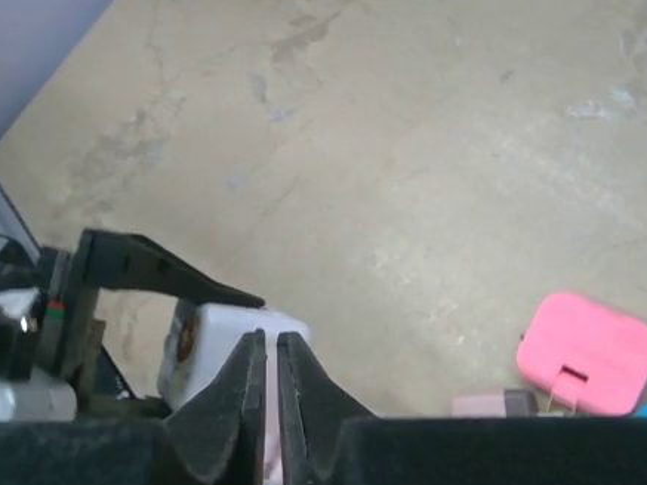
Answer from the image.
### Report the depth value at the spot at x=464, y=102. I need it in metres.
~0.470 m.

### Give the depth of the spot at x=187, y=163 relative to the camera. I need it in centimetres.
~57.6 cm.

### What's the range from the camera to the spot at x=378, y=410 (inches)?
~16.7 in.

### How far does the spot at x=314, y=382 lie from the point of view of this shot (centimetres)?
~10.4 cm.

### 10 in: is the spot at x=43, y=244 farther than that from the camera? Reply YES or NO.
YES.

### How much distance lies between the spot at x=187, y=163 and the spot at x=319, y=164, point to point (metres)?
~0.138 m.

